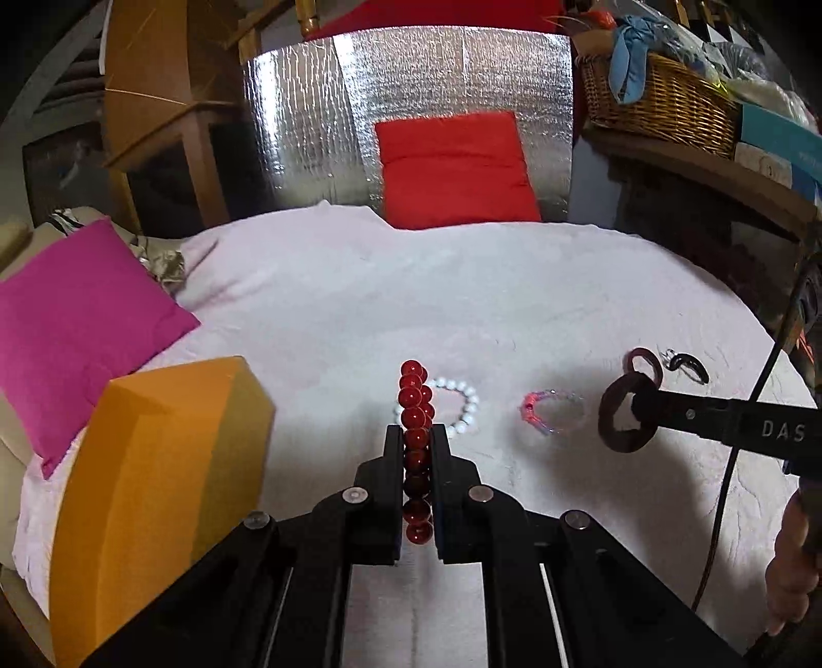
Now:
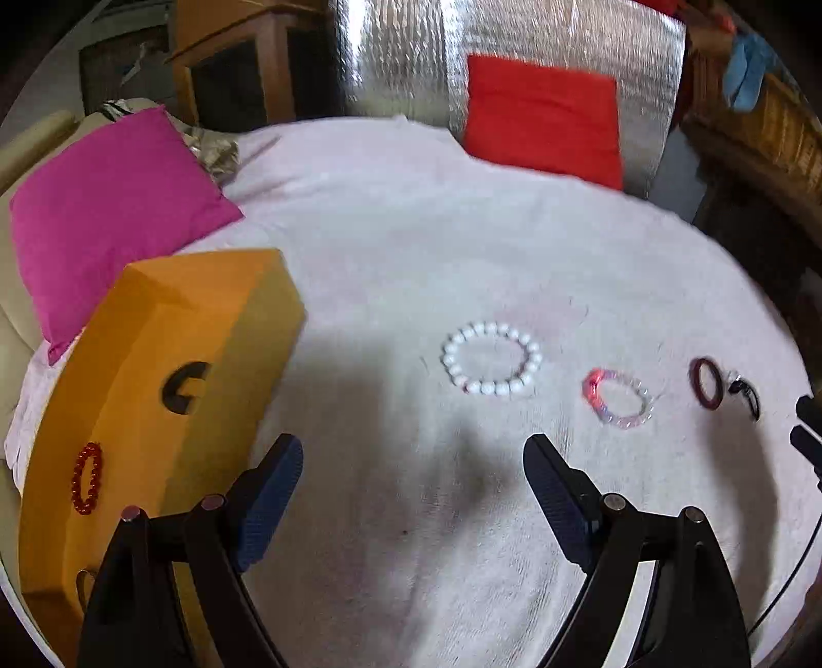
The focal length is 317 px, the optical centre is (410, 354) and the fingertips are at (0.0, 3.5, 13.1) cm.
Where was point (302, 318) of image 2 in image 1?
[272, 412]
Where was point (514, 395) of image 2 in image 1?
[461, 435]
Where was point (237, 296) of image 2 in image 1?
[214, 402]
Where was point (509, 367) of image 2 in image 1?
[452, 413]
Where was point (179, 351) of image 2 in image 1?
[170, 457]
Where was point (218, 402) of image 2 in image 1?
[217, 496]
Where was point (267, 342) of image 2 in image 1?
[247, 439]
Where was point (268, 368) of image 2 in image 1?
[253, 460]
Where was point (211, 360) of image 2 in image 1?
[204, 463]
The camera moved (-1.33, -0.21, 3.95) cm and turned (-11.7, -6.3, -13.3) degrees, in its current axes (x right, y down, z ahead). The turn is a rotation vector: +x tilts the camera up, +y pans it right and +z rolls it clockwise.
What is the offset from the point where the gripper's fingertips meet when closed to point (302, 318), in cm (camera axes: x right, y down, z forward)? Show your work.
Match in image 1: (272, 412)
Lens distortion: small
Without the rotation = (272, 412) rotated by (11.7, 6.3, 13.3) degrees = (311, 318)
Parallax in x = 311 - 302 = 9 px, too small to triangulate
Estimated depth ~ 23.2 cm
Right of the camera ~ -8.3 cm
Down from the camera ~ -2.7 cm
Offset = (right, down, depth) - fingertips = (-8.3, -2.7, 23.2) - (0.0, 3.5, 13.1) = (-8.3, -6.2, 10.1) cm
Between the fingers? no
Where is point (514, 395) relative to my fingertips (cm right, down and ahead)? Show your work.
Match in image 1: (461, 435)
Lens distortion: too large to triangulate
Estimated depth ~ 19.5 cm
Right of the camera ~ 6.7 cm
Down from the camera ~ 2.7 cm
Offset = (right, down, depth) - fingertips = (6.7, 2.7, 19.5) - (0.0, 3.5, 13.1) = (6.7, -0.8, 6.4) cm
Between the fingers? no
